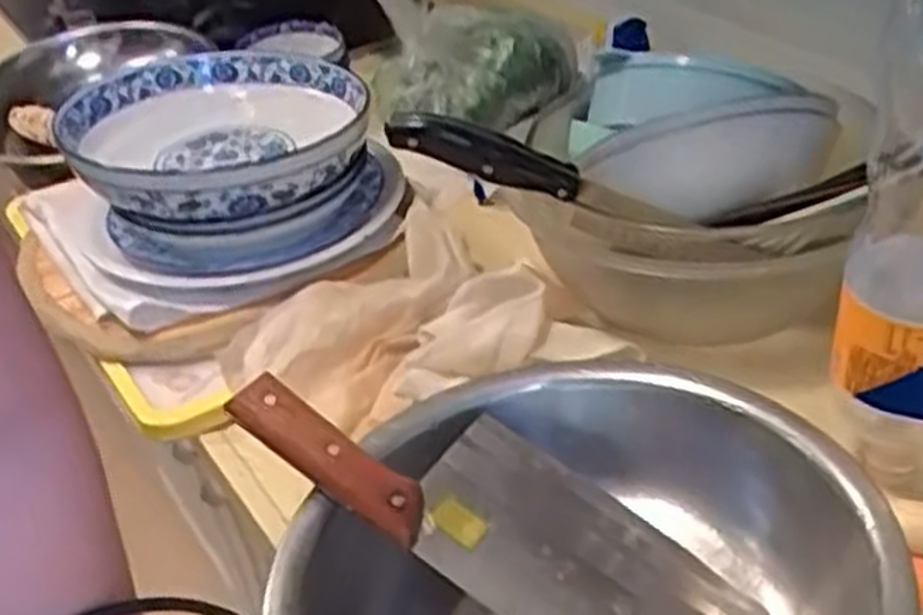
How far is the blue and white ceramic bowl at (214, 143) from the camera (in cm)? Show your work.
Edge pixels: (54, 137), (369, 110)
Actual span ≈ 24.5 cm
Span in pixels = sqrt((369 - 54)^2 + (137 - 110)^2) = 316 px
Focal length ≈ 990 px
Depth = focal length * actual span / span in pixels = 990 * 24.5 / 316 = 76.8 cm
